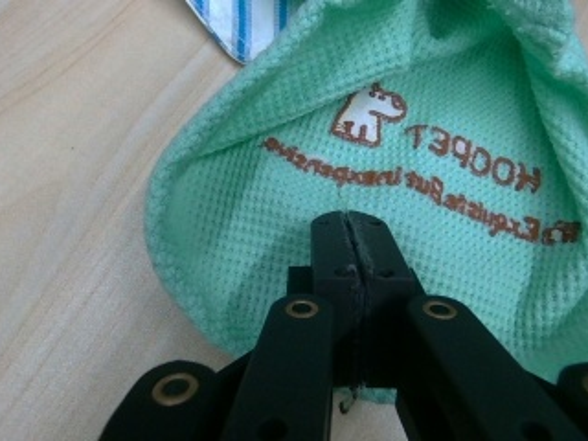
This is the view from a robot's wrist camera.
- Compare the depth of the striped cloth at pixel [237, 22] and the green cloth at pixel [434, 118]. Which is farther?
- The striped cloth
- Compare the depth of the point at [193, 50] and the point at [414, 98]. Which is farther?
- The point at [193, 50]
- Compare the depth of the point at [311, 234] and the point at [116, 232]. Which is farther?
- The point at [116, 232]
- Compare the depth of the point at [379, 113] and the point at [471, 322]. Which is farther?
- The point at [379, 113]
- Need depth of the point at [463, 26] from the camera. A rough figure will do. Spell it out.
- Eleven centimetres
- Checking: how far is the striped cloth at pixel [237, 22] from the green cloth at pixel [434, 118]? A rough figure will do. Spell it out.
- Seven centimetres
